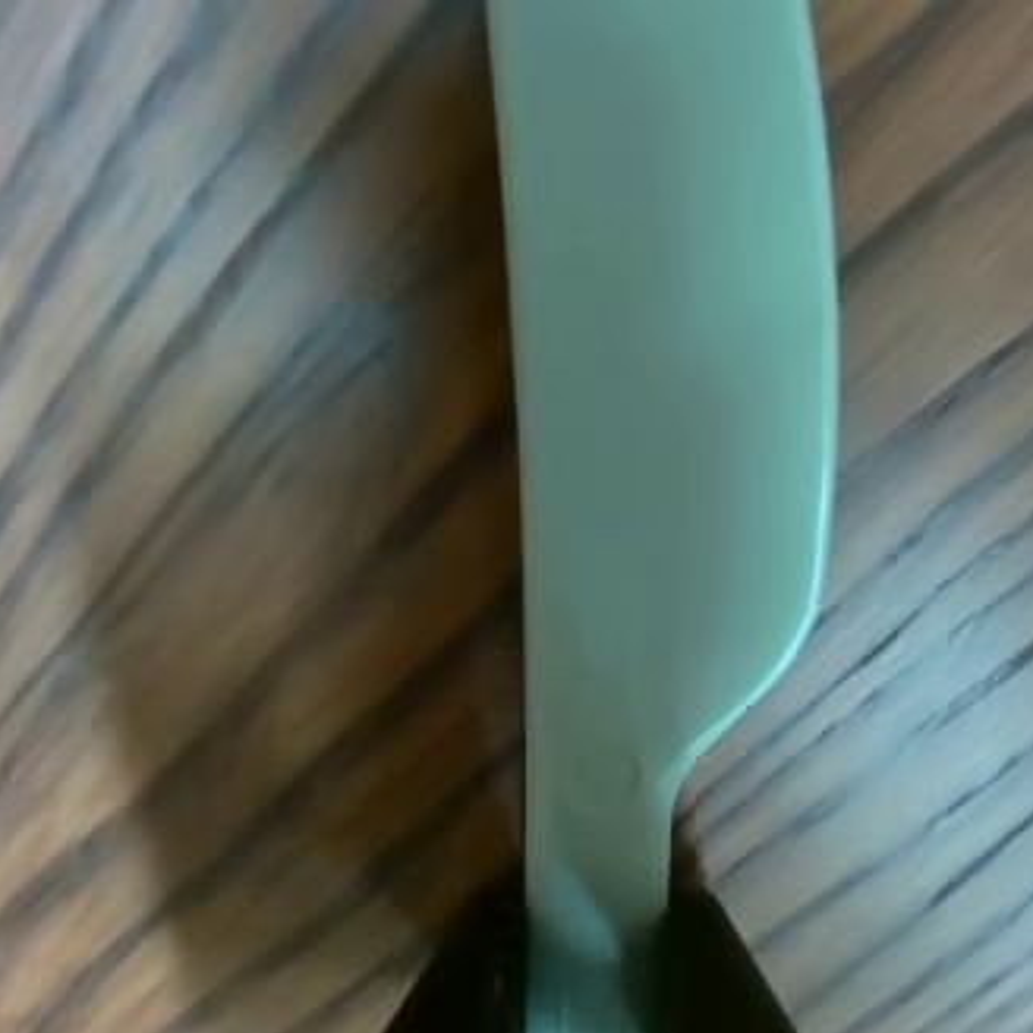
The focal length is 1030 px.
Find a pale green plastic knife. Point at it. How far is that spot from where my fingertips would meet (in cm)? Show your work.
Where the fingertips would meet: at (583, 938), depth ~ 9.5 cm
Pale green plastic knife: at (653, 473), depth ~ 7.5 cm
Forward = object depth - fingertip depth = 7.5 - 9.5 = -2.0 cm
Right of the fingertips ~ 0.5 cm
Down from the fingertips ~ -4.1 cm
Distance = sqrt(forward**2 + right**2 + down**2) = sqrt((-2.0)**2 + 0.5**2 + (-4.1)**2) = 4.6 cm
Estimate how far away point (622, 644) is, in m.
0.080
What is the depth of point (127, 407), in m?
0.072
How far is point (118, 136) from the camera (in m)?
0.065
